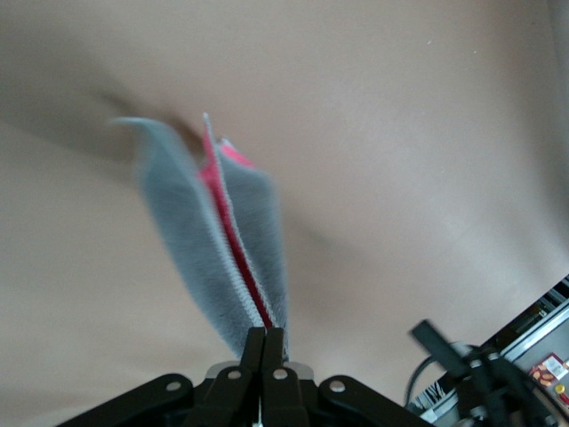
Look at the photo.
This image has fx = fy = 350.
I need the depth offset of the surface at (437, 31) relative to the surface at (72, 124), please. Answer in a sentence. It's 9.7 centimeters farther away.
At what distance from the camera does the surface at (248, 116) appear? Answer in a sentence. The surface at (248, 116) sits about 39.5 centimeters away.
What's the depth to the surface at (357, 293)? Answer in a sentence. The surface at (357, 293) sits about 73.3 centimeters away.
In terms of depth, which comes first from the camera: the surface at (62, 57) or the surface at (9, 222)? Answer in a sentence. It's the surface at (62, 57).
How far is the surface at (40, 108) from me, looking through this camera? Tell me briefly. Roughly 31.0 centimeters from the viewpoint.
